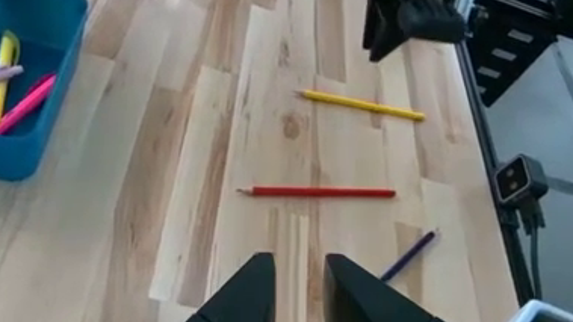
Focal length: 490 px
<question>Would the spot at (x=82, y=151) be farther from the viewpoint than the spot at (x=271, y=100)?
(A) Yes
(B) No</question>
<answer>(B) No</answer>
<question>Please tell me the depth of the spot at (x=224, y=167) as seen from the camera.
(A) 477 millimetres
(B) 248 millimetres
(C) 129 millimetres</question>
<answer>(A) 477 millimetres</answer>
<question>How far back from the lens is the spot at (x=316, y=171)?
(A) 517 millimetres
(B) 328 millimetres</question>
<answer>(A) 517 millimetres</answer>
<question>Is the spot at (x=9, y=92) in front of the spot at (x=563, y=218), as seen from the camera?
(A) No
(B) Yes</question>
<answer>(B) Yes</answer>
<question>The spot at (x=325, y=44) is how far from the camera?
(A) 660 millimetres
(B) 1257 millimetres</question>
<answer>(A) 660 millimetres</answer>
